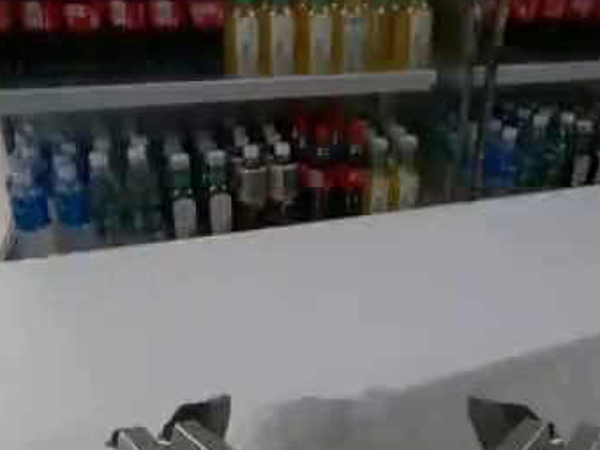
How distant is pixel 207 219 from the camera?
48.91 inches

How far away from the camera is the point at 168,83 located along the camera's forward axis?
108.0cm

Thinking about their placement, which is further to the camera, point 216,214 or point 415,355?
point 216,214

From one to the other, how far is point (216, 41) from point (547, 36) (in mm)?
751

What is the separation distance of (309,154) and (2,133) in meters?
0.691

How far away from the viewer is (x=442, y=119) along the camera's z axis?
1.285 metres

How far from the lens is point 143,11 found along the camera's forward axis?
3.460 ft

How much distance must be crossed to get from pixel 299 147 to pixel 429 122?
0.309 metres

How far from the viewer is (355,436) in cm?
25.0

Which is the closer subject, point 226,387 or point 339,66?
point 226,387

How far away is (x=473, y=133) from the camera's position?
1.244 metres

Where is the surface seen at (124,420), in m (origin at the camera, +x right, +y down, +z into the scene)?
(-0.079, 0.089, 0.259)

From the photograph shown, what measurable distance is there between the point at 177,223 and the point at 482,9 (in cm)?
72.6

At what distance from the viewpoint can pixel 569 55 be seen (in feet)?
4.345

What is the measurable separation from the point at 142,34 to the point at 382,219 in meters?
0.791

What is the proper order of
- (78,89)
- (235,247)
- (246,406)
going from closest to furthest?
(246,406) → (235,247) → (78,89)

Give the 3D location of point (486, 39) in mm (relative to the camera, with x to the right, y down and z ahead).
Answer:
(365, -361, 1153)

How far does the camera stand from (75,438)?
250 mm

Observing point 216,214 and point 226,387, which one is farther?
point 216,214

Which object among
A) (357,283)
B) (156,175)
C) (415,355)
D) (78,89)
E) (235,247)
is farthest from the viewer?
(156,175)

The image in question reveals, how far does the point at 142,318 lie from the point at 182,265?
2.37 inches

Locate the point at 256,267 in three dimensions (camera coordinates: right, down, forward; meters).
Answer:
(-0.028, 0.028, 0.380)

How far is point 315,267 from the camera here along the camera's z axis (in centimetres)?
38.1
